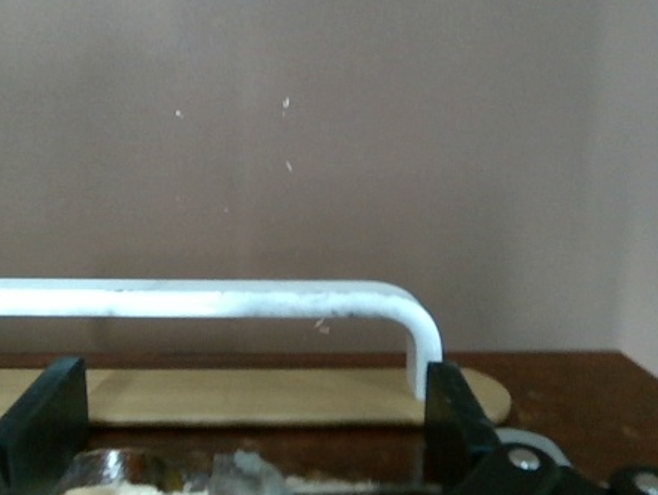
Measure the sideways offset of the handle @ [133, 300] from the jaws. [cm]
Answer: Something like 3.9 centimeters to the left.
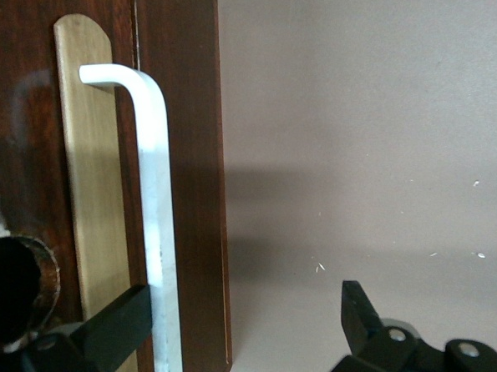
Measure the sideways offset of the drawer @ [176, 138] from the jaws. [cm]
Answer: Something like 4.8 centimeters to the left.
